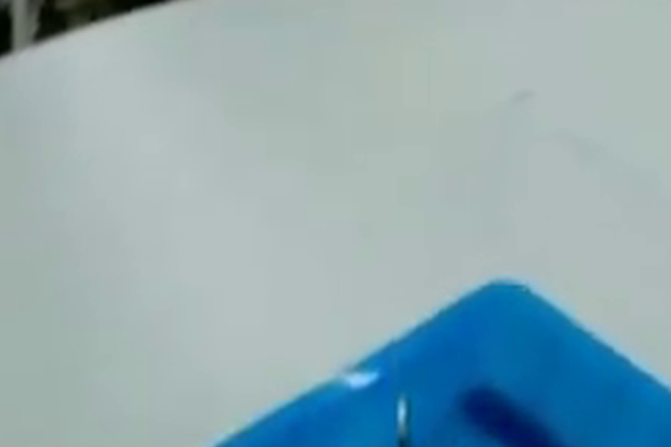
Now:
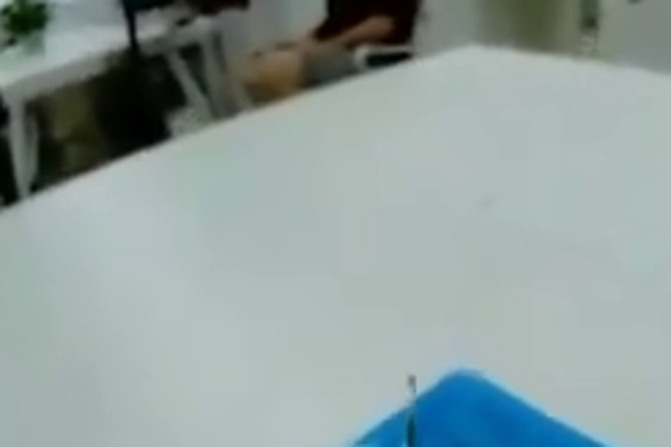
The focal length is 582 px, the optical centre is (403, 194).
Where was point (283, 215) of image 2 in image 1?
[292, 85]
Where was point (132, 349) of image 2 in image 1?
[99, 221]
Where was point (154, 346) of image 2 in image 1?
[124, 220]
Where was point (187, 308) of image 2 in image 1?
[169, 178]
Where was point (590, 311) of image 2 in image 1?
[641, 234]
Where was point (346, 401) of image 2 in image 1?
[348, 306]
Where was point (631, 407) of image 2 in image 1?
out of view
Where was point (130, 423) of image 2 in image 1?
[82, 310]
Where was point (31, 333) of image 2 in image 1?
out of view
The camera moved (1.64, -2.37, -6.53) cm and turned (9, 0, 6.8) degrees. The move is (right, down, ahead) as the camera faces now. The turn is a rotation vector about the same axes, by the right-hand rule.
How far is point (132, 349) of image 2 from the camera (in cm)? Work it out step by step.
Match in image 1: (99, 221)
Lens distortion: too large to triangulate
Estimated depth ≈ 37.4 cm
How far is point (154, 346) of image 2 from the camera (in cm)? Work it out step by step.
Match in image 1: (124, 220)
Lens distortion: too large to triangulate
Estimated depth ≈ 37.6 cm
